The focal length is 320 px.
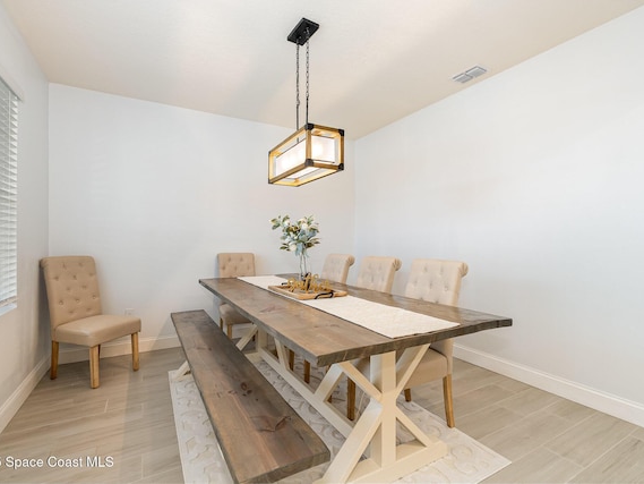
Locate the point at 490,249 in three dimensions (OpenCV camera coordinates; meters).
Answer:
(1.54, 0.07, 2.94)

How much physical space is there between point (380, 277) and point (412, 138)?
6.35 feet

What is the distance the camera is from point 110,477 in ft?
5.08

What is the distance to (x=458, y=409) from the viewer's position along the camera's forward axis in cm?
219

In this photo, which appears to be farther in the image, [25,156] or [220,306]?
[220,306]

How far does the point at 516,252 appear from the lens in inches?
108

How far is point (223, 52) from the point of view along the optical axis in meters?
2.49

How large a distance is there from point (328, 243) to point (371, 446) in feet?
10.1

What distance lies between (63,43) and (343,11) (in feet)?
6.79

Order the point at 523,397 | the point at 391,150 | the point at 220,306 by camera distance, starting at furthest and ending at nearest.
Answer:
the point at 391,150, the point at 220,306, the point at 523,397

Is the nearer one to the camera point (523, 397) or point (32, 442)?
point (32, 442)

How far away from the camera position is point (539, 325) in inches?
101

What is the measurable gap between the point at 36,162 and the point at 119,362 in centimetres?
186

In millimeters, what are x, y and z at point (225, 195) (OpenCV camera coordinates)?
(-1123, -543, 3768)

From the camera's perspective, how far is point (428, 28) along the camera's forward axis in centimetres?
224

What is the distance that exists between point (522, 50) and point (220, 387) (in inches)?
124

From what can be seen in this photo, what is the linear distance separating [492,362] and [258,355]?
2114mm

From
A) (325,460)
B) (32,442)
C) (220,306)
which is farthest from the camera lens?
(220,306)

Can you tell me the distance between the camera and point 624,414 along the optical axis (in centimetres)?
208

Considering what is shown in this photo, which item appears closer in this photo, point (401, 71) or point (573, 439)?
point (573, 439)

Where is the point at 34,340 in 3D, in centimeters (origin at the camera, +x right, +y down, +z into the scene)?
(-228, 78, 255)

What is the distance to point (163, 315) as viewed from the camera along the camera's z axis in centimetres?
342

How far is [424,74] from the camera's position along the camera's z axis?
2.86m
